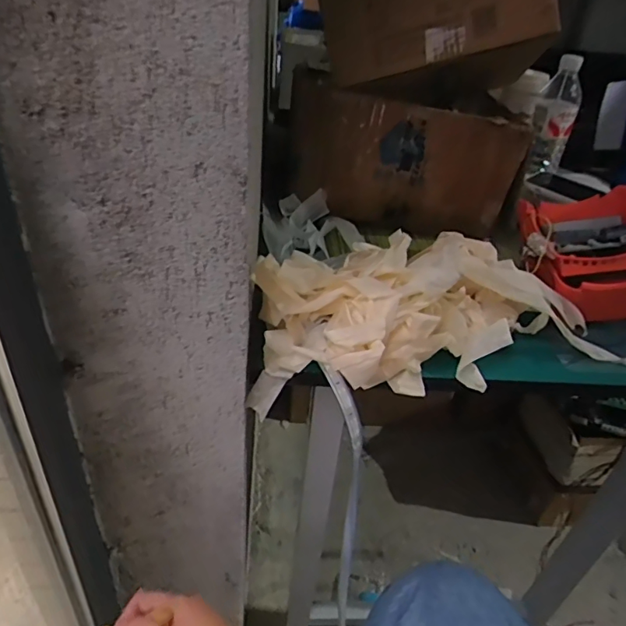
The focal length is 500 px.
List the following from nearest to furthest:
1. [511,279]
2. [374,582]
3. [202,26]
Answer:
[202,26] → [511,279] → [374,582]

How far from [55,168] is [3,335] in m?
0.12

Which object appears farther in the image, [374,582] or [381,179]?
[374,582]

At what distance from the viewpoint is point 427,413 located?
135.3 cm

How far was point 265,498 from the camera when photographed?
1.17 meters

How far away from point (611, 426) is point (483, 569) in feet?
1.36

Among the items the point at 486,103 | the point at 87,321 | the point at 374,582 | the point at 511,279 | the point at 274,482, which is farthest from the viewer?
the point at 274,482

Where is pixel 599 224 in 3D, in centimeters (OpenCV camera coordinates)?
(32.4, -10.0, 56.2)

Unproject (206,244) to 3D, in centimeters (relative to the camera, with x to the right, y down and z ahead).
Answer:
(-7.6, -4.9, 35.7)

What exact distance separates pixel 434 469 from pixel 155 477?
3.498ft

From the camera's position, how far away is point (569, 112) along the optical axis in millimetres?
826

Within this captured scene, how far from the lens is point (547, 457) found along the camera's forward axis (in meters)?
1.11

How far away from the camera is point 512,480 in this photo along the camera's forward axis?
1.24 m

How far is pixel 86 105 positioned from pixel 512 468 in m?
1.23

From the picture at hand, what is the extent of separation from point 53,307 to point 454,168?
50.5 centimetres

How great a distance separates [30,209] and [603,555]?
4.352 ft

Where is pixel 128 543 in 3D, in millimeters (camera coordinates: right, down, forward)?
(-204, 254, 551)

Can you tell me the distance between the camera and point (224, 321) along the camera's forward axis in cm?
39.5

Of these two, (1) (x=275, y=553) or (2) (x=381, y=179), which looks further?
(1) (x=275, y=553)

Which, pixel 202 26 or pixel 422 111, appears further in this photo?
pixel 422 111

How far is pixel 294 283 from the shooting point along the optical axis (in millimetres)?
437

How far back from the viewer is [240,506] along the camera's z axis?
0.53m

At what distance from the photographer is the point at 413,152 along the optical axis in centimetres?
64.6
